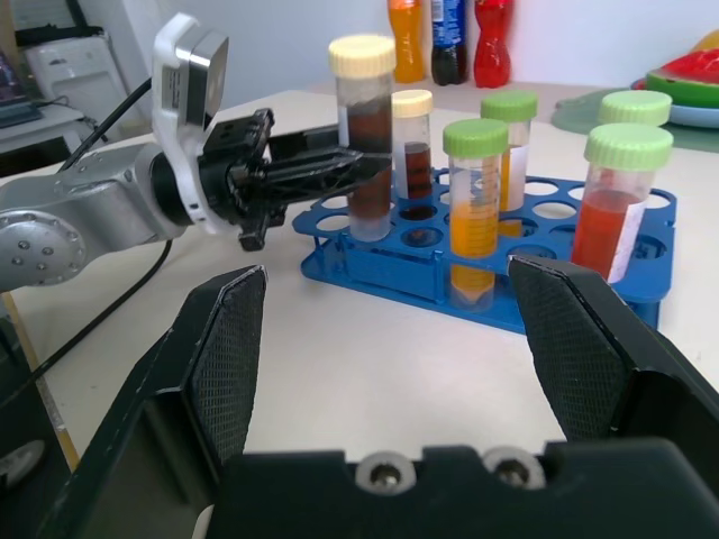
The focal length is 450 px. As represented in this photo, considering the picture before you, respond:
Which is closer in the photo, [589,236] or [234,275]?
[234,275]

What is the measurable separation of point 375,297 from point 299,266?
2.99 inches

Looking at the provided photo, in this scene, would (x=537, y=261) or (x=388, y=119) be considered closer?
(x=537, y=261)

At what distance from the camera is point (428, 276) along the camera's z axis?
28.2cm

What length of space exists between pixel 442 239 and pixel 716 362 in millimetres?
159

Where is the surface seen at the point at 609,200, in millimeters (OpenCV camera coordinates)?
(124, -33, 212)

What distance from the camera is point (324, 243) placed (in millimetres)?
337

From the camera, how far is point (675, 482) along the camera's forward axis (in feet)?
0.153

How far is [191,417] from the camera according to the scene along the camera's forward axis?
0.205 feet

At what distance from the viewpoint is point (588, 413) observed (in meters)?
0.072

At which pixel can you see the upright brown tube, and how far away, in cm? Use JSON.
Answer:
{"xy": [362, 142], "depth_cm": 26.2}

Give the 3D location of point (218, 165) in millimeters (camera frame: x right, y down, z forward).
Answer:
(-75, -57, 245)

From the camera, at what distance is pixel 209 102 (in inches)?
9.20

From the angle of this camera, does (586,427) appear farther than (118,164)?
No

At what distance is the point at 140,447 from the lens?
0.058m

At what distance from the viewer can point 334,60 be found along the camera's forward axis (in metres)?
0.246

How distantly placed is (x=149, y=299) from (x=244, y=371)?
29.0cm

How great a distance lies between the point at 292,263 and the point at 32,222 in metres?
0.176
